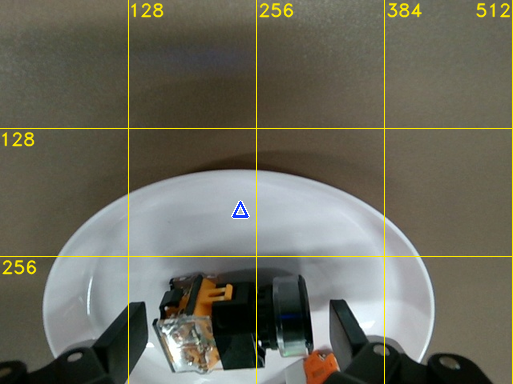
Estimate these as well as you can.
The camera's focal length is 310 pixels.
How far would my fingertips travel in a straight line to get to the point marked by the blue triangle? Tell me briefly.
approx 2.4 in
